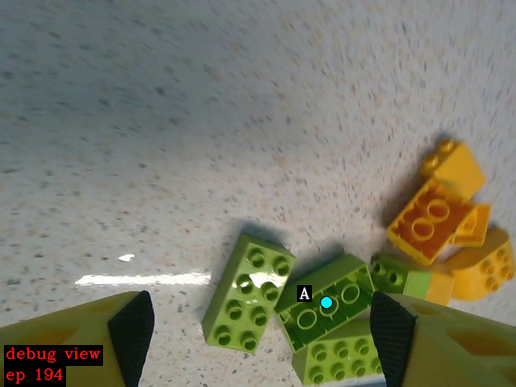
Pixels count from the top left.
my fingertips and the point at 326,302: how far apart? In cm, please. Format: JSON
{"estimate_cm": 12.0}
